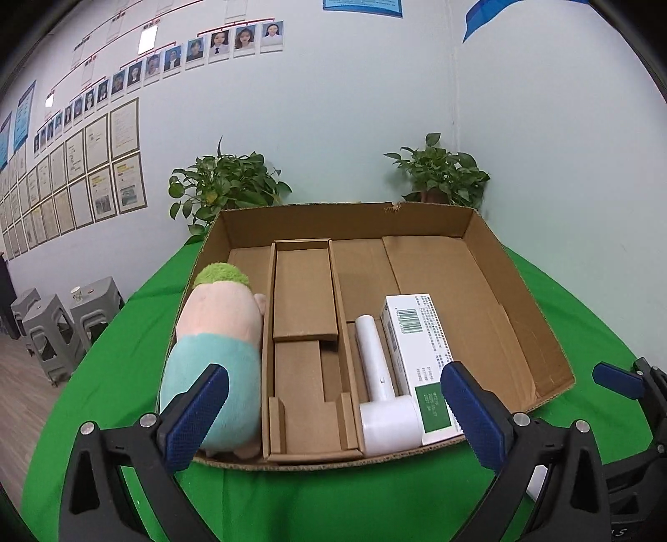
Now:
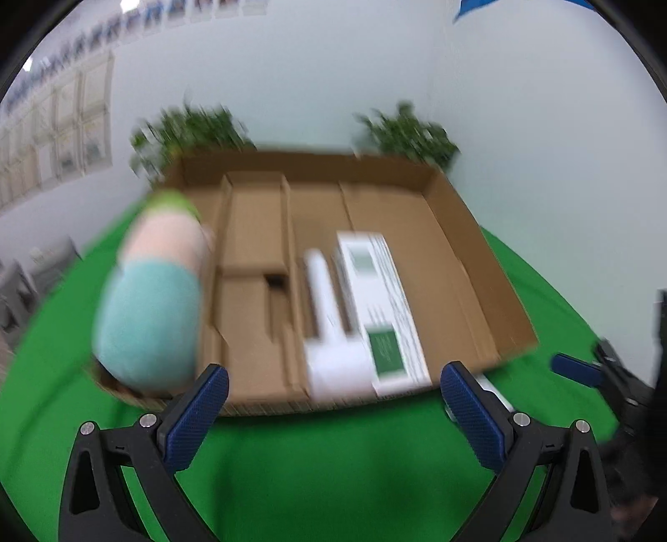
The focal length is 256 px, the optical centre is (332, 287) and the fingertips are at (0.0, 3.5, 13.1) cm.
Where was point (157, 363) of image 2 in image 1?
[224, 432]
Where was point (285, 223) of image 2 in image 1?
[332, 286]
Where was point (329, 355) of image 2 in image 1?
[382, 415]
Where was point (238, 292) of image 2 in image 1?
[292, 357]
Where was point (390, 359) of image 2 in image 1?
[436, 414]
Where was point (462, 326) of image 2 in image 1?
[504, 371]
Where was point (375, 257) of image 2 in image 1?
[421, 315]
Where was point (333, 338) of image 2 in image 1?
[384, 399]
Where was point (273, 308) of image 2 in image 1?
[325, 370]
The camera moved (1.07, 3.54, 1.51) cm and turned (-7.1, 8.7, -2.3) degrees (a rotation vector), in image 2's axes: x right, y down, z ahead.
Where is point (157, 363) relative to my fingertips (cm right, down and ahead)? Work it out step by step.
In image 1: (224, 432)
Lens distortion: too large to triangulate
Estimated depth ≈ 14.5 cm
Right of the camera ≈ -12.5 cm
Down from the camera ≈ 5.4 cm
From the fingertips = (right, down, depth) - fingertips = (-12.5, 5.4, 14.5) - (0.0, 3.5, 13.1) = (-12.5, 1.9, 1.4) cm
Between the fingers? no
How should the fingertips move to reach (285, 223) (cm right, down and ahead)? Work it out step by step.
In image 1: (332, 286)
Lens distortion: too large to triangulate
Estimated depth ≈ 29.3 cm
Right of the camera ≈ -5.6 cm
Down from the camera ≈ -7.6 cm
From the fingertips = (right, down, depth) - fingertips = (-5.6, -7.6, 29.3) - (0.0, 3.5, 13.1) = (-5.6, -11.1, 16.2) cm
Between the fingers? no
